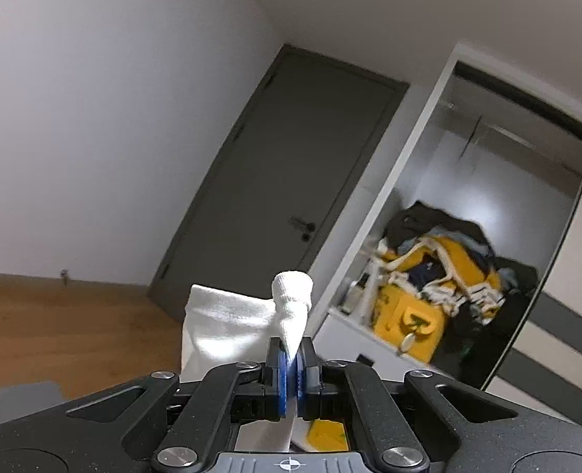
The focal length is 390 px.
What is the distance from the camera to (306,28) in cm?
210.9

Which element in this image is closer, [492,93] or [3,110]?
[3,110]

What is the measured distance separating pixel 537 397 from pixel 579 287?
17.64 inches

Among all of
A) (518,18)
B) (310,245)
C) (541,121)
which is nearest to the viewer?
(518,18)

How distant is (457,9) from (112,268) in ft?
7.44

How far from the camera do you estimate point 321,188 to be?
2.21 meters

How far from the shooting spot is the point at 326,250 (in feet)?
7.02

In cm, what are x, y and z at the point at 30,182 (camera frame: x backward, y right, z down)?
(-143.3, -116.4, -25.2)

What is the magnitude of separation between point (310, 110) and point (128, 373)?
1807mm

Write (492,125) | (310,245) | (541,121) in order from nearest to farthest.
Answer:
(541,121) < (492,125) < (310,245)

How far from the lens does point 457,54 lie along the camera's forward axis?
1.49 metres

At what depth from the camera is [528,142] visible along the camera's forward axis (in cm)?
166.9

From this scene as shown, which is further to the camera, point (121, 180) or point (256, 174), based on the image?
point (256, 174)

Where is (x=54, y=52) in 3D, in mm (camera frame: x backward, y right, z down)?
(-1238, -968, -771)

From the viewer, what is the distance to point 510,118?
1595 millimetres

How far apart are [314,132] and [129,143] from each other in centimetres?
108.3

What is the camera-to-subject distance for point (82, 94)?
1463 millimetres

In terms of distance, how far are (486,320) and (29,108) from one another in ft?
6.80

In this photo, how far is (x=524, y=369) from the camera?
119.6 cm

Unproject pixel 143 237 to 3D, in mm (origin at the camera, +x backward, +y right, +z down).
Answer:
(-2269, -912, -1)

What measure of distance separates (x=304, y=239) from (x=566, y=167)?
1.53 meters

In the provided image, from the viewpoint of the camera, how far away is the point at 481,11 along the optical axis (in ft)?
3.92

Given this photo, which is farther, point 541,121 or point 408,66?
point 408,66
